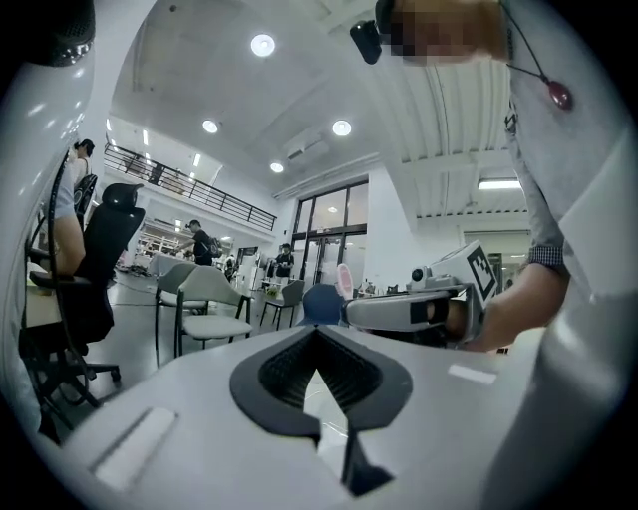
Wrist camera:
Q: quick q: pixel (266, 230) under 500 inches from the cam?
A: yep
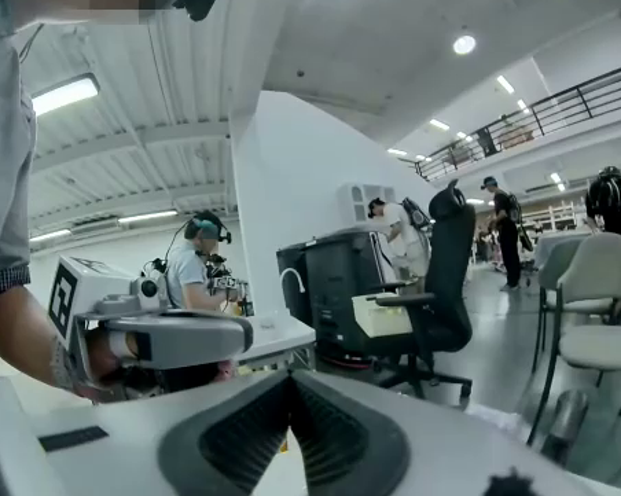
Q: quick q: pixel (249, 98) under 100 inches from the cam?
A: yep
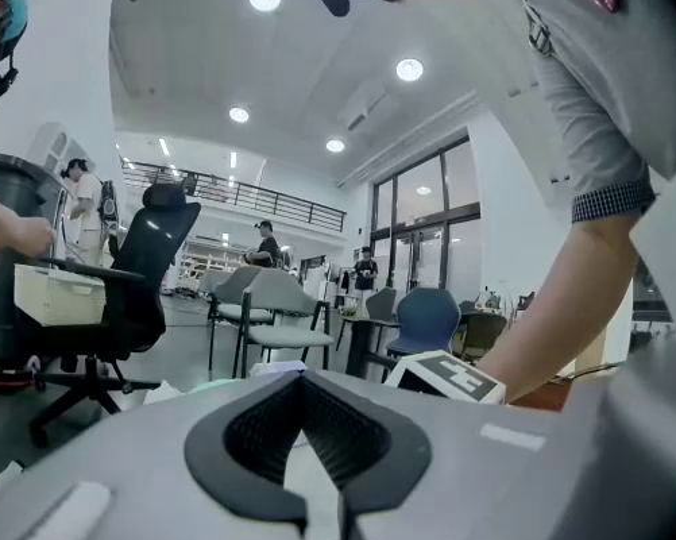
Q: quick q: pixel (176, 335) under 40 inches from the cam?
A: nope
